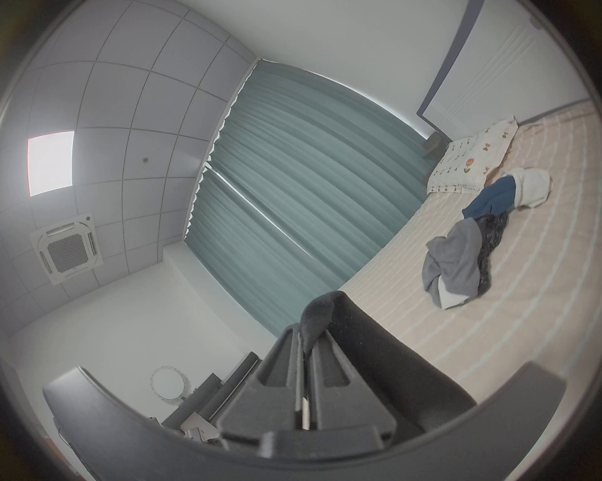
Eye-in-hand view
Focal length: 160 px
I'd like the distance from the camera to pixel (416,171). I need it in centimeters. 125.1
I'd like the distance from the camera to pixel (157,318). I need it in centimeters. 188.8
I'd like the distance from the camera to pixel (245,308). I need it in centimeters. 260.4
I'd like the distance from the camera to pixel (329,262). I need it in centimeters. 180.6
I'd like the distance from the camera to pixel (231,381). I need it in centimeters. 166.0
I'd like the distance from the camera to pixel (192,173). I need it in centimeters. 208.9
